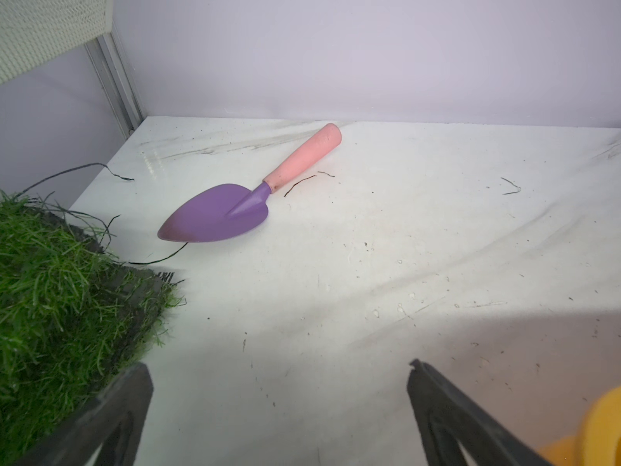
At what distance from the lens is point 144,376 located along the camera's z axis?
8.6 centimetres

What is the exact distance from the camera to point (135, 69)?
1.192 feet

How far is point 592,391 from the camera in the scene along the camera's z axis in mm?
176

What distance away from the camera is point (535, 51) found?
0.366m

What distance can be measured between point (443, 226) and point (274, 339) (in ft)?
0.604

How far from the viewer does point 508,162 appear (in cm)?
33.3

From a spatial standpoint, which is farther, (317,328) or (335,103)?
(335,103)

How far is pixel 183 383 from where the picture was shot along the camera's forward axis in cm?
15.8

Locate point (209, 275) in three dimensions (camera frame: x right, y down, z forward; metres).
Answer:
(-0.084, 0.033, 0.208)

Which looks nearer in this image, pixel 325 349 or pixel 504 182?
pixel 325 349

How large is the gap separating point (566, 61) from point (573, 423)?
419 millimetres

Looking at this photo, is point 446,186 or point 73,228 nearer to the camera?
point 73,228

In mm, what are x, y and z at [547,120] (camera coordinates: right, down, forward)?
(351, -157, 428)

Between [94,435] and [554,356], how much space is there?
24.9 cm

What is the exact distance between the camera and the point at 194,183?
0.919ft

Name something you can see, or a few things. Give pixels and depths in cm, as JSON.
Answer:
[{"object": "artificial grass mat", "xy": [18, 302], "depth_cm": 11.2}, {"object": "purple trowel", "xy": [215, 214], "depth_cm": 24.1}]

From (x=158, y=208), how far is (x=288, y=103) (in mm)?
254

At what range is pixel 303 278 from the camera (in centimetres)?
21.2
